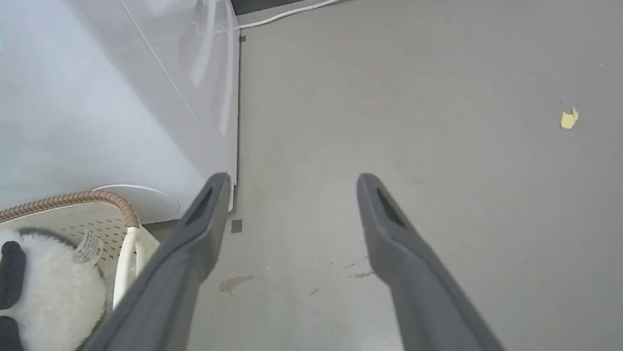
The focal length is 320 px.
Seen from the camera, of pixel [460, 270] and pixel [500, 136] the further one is pixel [500, 136].
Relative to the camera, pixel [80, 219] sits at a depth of 35.8 cm.
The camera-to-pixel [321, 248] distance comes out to 44.7 cm.
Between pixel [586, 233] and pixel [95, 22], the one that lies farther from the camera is pixel [586, 233].
